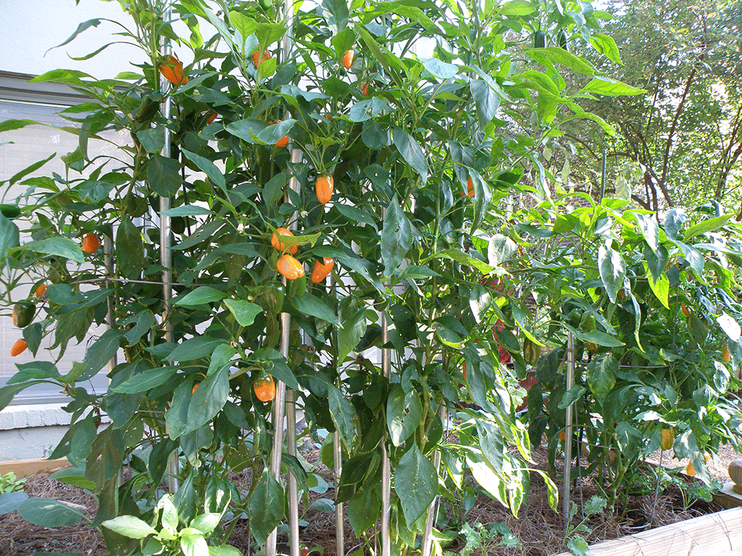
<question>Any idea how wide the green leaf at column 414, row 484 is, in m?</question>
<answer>0.068</answer>
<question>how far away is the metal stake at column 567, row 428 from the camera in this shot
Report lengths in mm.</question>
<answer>1544</answer>
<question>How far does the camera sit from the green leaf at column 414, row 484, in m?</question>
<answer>1.033</answer>
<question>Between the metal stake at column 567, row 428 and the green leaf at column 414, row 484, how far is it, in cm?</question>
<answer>64.8</answer>
